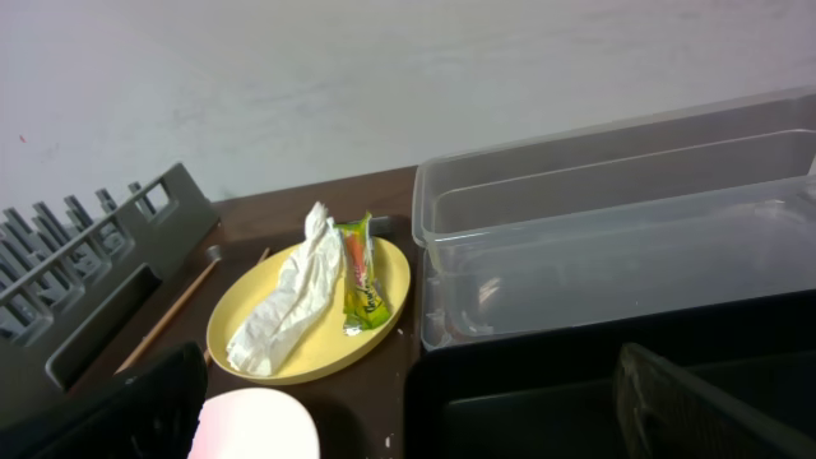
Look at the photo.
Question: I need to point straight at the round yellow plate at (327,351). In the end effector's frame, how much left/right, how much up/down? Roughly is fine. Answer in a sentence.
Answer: Move 6 centimeters left and 16 centimeters down.

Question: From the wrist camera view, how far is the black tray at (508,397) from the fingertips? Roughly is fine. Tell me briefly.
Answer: 19 centimeters from the fingertips.

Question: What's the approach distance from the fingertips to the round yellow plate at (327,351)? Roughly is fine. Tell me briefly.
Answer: 19 centimeters.

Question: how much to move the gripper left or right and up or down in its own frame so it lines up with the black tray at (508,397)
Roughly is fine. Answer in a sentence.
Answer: Move the gripper 7 centimeters right and 14 centimeters down.

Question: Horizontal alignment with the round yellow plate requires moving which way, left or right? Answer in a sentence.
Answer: I'd say left.

